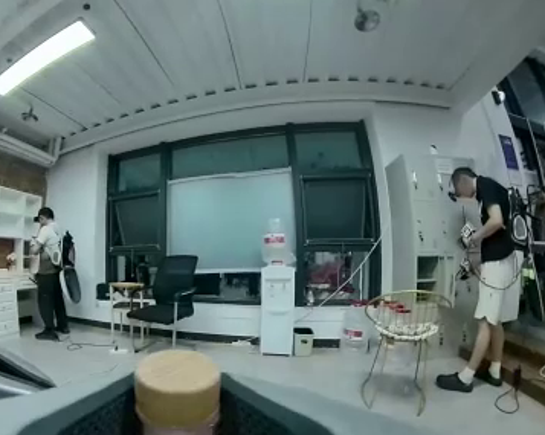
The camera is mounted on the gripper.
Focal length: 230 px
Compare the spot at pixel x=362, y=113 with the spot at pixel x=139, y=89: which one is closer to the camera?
spot at pixel x=139, y=89

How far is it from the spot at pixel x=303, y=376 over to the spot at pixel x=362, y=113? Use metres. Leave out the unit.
2.91

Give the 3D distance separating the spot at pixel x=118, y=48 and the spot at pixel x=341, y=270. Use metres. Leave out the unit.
3.30

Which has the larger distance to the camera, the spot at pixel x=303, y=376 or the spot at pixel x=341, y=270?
spot at pixel x=341, y=270

